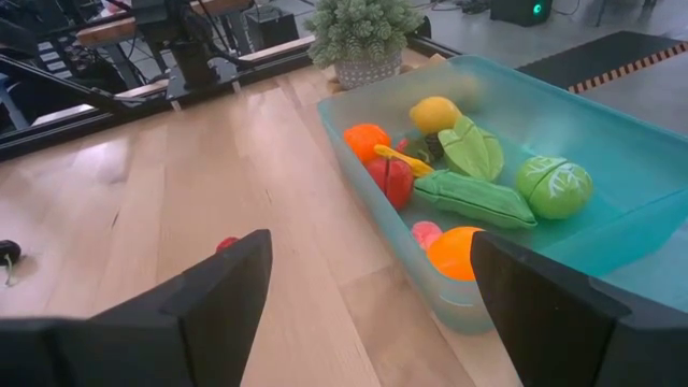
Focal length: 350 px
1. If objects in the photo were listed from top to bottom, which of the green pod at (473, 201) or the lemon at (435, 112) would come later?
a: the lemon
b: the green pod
b
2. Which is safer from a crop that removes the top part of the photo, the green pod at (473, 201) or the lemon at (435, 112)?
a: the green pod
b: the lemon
a
